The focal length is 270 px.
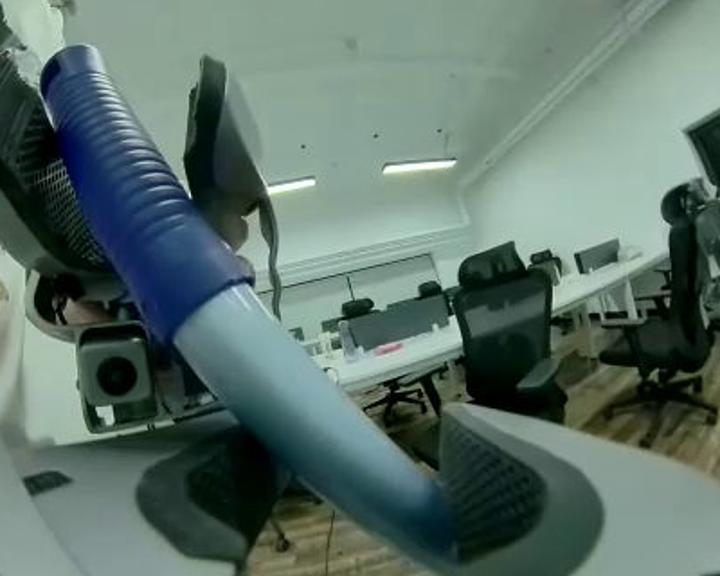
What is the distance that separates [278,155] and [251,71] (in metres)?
1.744

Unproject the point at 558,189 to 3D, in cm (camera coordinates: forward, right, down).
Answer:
(349.0, 307.3, -147.4)

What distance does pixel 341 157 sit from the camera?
4.664m

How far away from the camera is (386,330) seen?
209.2 cm

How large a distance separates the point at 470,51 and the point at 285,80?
2428 millimetres

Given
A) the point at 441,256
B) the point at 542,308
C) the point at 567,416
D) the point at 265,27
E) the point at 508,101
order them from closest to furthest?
the point at 542,308 → the point at 567,416 → the point at 265,27 → the point at 508,101 → the point at 441,256

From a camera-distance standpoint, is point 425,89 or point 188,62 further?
point 425,89

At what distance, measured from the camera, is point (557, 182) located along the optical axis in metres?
3.488

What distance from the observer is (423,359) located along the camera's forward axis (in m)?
1.500

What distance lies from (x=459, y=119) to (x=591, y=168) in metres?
2.325

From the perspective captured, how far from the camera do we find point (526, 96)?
11.028 feet

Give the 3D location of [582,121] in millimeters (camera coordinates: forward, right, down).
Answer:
(2708, 3053, -2228)

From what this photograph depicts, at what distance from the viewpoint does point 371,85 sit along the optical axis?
310.0cm

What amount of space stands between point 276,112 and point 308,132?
669 millimetres

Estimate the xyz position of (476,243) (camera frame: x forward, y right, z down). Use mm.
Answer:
(5867, 2646, -985)

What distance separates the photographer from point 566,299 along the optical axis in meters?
1.781

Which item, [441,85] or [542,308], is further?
[441,85]

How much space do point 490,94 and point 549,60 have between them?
107.6 cm

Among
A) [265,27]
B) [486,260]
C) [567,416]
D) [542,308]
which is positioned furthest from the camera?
[265,27]

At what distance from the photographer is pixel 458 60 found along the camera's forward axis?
2820 mm

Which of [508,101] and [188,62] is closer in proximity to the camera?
[188,62]

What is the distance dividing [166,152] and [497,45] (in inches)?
193.62

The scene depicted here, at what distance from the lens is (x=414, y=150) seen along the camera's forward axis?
4889 millimetres
